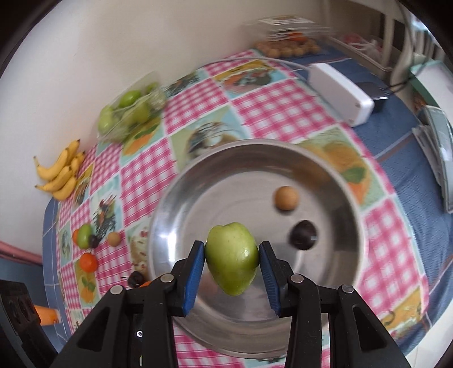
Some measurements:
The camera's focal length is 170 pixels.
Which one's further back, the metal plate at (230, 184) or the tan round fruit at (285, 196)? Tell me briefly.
I think the metal plate.
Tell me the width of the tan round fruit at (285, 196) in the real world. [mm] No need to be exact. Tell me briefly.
I'd put it at 26 millimetres.
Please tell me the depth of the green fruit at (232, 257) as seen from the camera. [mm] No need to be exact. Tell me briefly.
The green fruit at (232, 257) sits about 108 millimetres away.
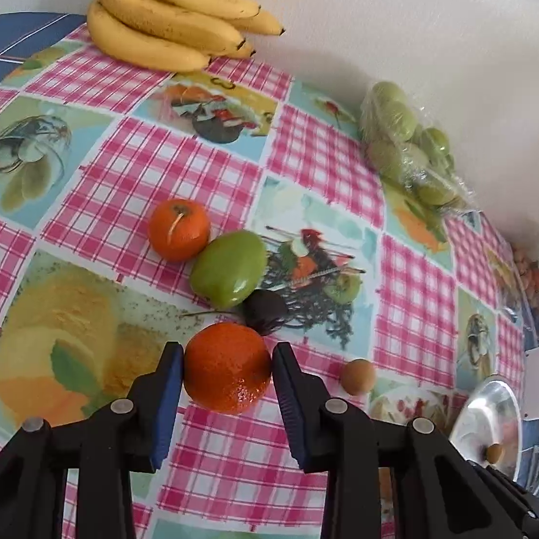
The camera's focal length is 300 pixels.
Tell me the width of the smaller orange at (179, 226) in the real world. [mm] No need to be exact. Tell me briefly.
I'd put it at 35 millimetres.
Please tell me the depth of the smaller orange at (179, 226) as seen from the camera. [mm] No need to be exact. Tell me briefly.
The smaller orange at (179, 226) sits about 160 millimetres away.
